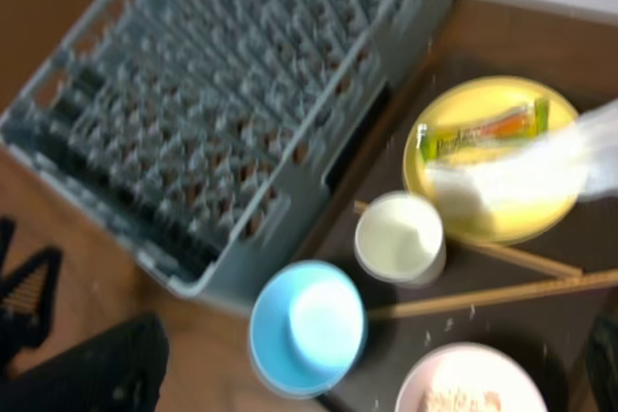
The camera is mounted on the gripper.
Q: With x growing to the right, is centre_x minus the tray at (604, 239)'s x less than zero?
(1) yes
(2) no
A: 1
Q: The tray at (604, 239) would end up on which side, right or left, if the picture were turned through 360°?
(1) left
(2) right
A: 2
